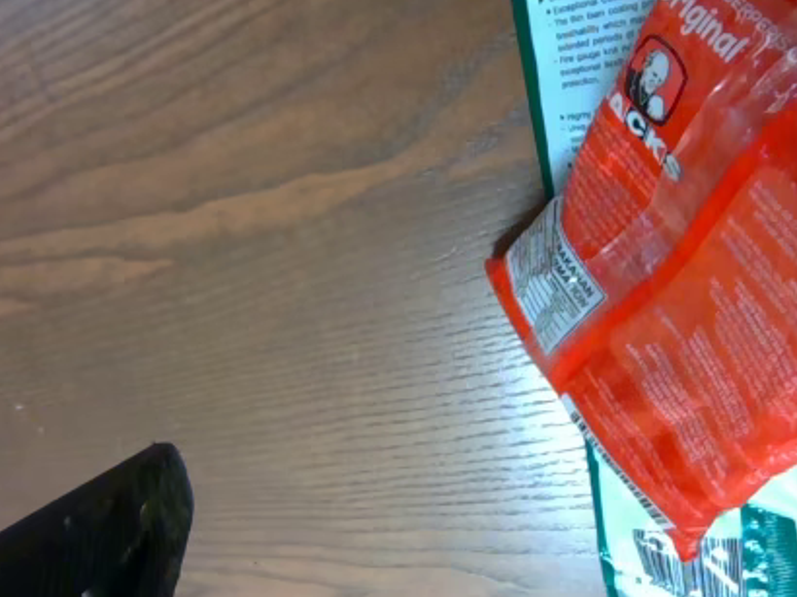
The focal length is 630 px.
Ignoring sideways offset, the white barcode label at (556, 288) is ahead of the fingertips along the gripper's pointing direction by 2.9 inches.
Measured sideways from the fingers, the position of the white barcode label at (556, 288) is 0.7 inches right.
